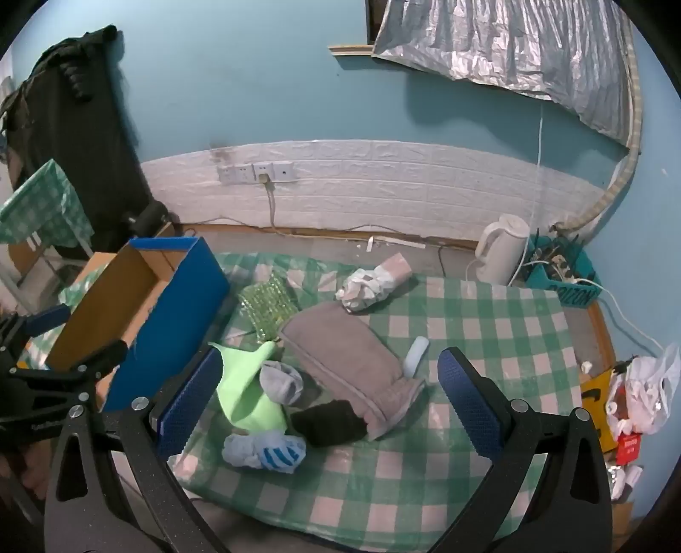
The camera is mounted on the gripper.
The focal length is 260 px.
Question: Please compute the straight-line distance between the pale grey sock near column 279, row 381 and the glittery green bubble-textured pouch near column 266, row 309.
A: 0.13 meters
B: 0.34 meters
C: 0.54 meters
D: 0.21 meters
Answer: A: 0.13 meters

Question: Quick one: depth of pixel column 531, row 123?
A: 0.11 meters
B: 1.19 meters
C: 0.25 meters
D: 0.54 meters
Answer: D: 0.54 meters

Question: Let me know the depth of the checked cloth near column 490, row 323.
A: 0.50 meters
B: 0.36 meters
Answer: B: 0.36 meters

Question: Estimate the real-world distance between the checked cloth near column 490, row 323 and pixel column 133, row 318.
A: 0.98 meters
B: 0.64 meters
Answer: B: 0.64 meters

